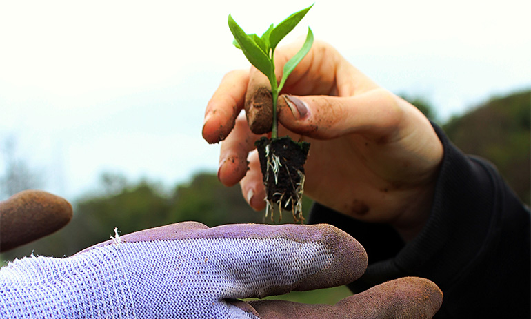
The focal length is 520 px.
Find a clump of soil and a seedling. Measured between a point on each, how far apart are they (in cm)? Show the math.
Clump of soil: pixel (283, 173), depth ≈ 25.1 cm
Seedling: pixel (276, 147), depth ≈ 24.9 cm
Offset in the image plane ≈ 1.3 cm
Depth offset = 25.1 − 24.9 = 0.2 cm
Total distance = √(offset in the image plane² + depth offset²) = √(1.3² + 0.2²) = 1.3 cm
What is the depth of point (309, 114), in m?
0.23
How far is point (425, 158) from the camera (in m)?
0.28
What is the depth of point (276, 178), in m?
0.25
